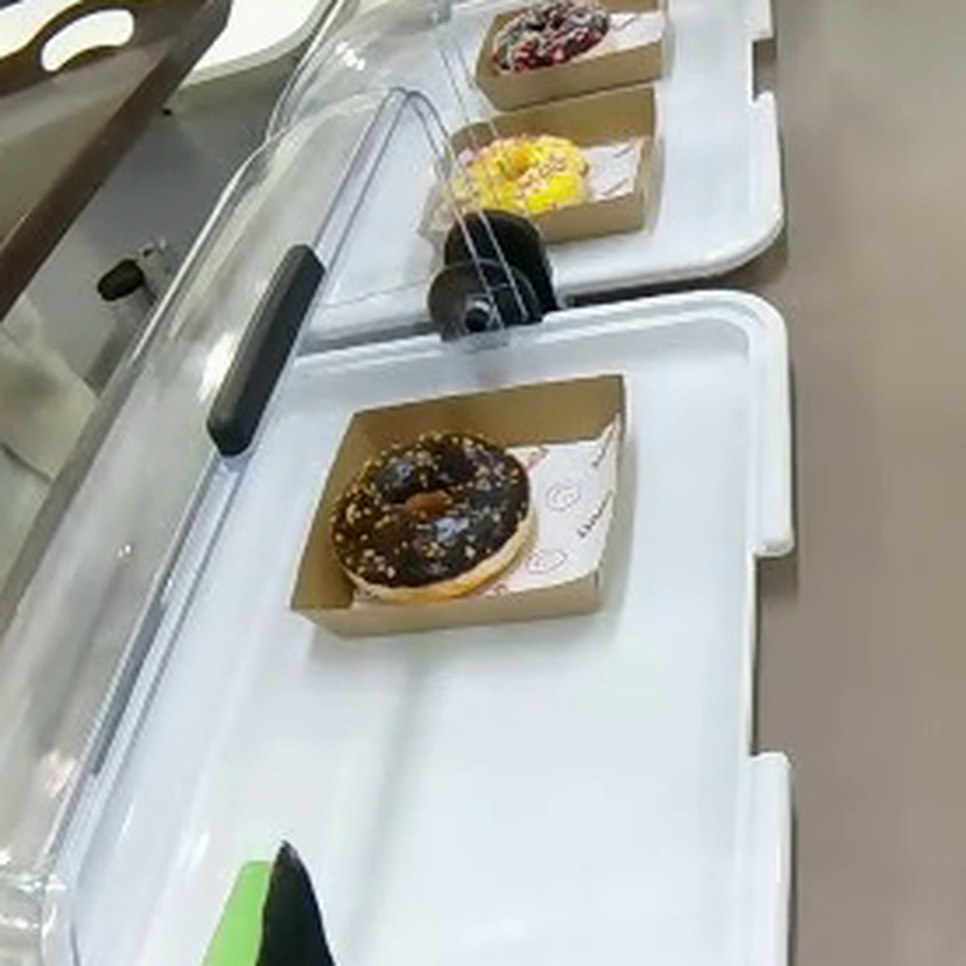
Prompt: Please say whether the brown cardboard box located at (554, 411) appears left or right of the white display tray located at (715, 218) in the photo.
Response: left

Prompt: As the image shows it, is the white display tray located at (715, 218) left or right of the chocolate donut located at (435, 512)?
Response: right

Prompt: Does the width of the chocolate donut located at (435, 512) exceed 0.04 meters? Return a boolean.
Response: true

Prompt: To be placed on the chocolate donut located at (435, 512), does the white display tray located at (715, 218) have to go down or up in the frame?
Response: down

